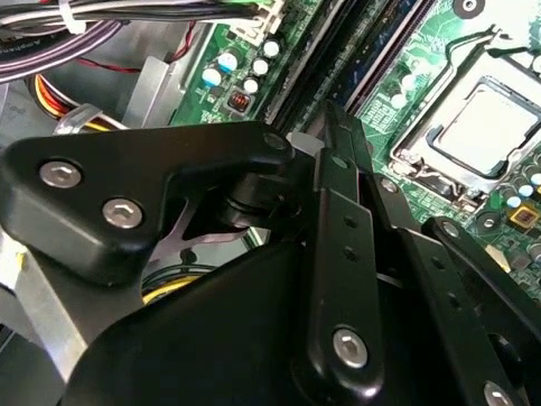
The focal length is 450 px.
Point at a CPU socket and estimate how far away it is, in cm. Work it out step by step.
Pixel: (494, 102)
Edges: (442, 196), (525, 50)
Size in pixels = sqrt((525 - 442)**2 + (196 - 50)**2) = 168 px
Physical size ~ 7.3 cm
Distance = focal length * physical size / size in pixels = 450 * 7.3 / 168 = 19.6 cm
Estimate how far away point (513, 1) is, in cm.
16.6
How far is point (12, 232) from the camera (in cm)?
7.2
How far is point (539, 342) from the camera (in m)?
0.092
